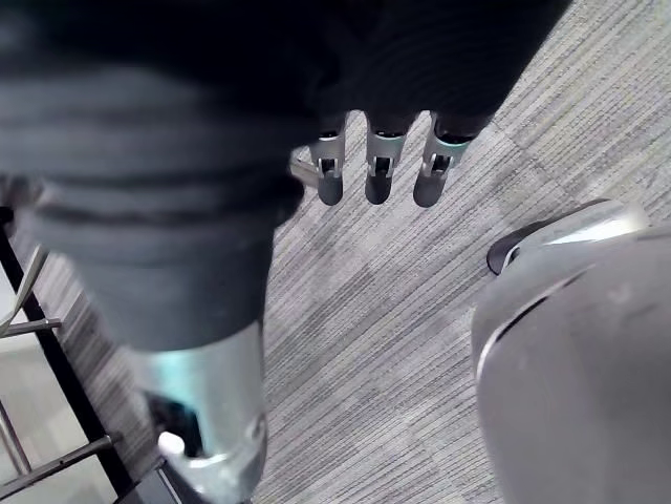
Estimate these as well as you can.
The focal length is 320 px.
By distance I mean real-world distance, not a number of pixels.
distance from point (267, 264) to point (496, 429)?
Answer:
17.0 centimeters
Can you tell me which is farther away, point (554, 167) or point (341, 221)?
Answer:
point (341, 221)
Judging from the image, how far is point (554, 167) from point (341, 221)?
Answer:
35.1 centimeters
is point (496, 429) more distant from the lens than point (87, 315)
(Y/N)
Answer:
N
Determine the additional camera distance of point (575, 23) over point (267, 264).
Answer:
37.9 centimeters
I want to know how far point (620, 159) is from the camera.
Answer:
43.7 centimeters
How far is point (87, 315) away from point (620, 159)?
Answer:
133.0 centimeters
